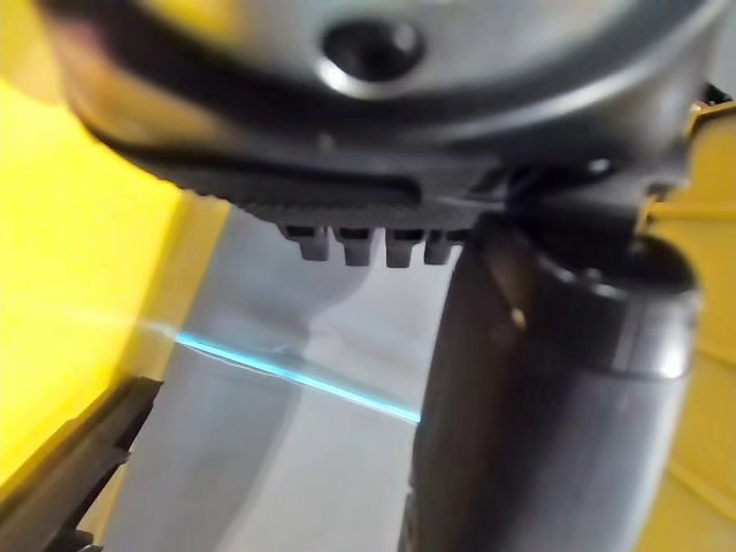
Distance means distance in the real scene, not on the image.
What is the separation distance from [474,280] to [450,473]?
3.7 cm

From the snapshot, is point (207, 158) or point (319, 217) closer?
point (207, 158)

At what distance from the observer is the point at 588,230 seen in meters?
0.054

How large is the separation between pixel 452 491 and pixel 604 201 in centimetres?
5.6

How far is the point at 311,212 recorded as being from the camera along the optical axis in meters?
0.068

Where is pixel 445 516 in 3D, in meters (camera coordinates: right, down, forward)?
(0.012, 0.042, 0.066)

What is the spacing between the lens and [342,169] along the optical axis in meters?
0.052

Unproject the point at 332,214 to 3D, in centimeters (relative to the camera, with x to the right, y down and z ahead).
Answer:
(-1.0, -1.6, 6.9)

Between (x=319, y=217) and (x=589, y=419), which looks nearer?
(x=589, y=419)

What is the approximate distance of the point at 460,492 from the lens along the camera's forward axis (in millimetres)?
62

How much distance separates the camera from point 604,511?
52mm

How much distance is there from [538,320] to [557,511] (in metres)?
0.030

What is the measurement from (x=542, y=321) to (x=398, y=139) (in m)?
0.034

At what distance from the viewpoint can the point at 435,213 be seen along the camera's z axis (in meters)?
0.066

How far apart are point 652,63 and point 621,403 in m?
0.046

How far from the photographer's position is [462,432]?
0.063 metres

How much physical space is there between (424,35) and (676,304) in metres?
0.048

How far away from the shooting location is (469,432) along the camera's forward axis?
6.1cm

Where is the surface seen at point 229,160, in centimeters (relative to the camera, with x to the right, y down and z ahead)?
(-2.3, -2.0, 5.1)

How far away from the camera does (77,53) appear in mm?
43

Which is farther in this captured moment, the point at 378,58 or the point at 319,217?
the point at 319,217
